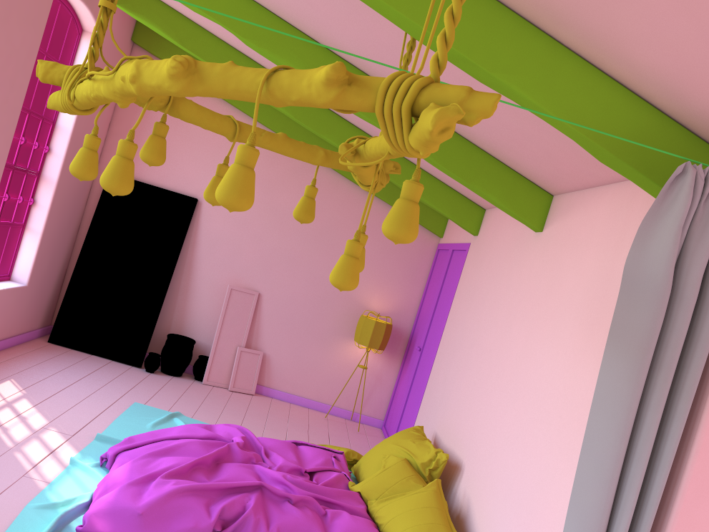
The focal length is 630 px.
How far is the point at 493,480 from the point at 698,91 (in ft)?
9.10

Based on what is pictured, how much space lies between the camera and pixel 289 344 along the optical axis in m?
8.31

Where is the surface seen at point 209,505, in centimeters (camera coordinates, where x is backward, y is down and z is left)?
(-386, 147, 89)

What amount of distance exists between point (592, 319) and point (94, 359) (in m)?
6.01

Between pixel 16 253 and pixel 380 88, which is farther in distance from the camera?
pixel 16 253

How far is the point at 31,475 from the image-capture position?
4.29m

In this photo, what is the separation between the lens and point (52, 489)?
419cm

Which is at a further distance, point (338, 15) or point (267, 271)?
point (267, 271)

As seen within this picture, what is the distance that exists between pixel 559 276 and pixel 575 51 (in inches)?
72.4

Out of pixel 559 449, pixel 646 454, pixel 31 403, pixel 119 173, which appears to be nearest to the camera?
pixel 119 173

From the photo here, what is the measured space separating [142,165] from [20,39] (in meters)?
2.76

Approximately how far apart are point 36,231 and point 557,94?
20.3 feet

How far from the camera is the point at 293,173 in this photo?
324 inches

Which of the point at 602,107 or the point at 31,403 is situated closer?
the point at 602,107

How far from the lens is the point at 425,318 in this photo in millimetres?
7908

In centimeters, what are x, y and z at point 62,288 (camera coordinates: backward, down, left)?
(-808, 28, 373)

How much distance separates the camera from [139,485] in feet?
13.1

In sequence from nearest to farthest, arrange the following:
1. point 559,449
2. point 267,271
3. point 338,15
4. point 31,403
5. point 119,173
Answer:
point 119,173, point 559,449, point 338,15, point 31,403, point 267,271

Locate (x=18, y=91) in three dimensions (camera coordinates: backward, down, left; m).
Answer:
(-5.66, -1.55, 2.99)

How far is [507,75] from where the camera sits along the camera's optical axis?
2.64 m

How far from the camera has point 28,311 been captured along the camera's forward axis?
7.28 m

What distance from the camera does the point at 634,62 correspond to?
247 cm

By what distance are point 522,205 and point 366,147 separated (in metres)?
2.93
